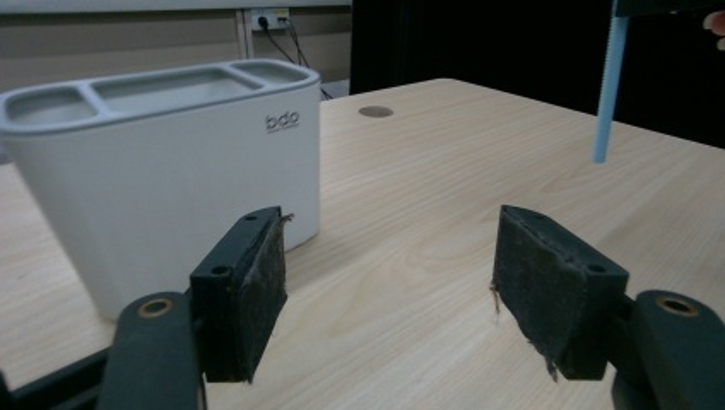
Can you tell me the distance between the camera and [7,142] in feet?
0.46

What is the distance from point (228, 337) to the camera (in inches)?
2.70

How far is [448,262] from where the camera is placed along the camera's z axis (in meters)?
0.25

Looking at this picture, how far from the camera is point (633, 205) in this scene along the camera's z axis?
32.6cm

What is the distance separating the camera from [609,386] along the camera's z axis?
0.18 metres

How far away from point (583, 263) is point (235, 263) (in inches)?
2.57

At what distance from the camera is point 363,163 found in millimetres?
381

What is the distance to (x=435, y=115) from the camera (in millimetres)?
521

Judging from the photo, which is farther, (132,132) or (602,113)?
(602,113)

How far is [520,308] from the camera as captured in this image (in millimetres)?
88

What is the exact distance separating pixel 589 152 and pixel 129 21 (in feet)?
4.73

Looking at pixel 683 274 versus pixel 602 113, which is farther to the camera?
pixel 683 274

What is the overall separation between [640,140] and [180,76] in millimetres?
520

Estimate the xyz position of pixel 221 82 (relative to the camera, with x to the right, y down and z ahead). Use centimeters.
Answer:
(-9.1, -7.9, 23.8)

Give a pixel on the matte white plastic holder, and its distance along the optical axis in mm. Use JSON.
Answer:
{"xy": [173, 171], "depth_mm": 172}

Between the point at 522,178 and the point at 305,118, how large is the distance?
0.24m

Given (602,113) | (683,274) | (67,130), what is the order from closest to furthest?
(67,130) < (602,113) < (683,274)

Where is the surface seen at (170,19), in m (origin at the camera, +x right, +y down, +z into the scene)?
(-0.686, -0.663, 1.313)
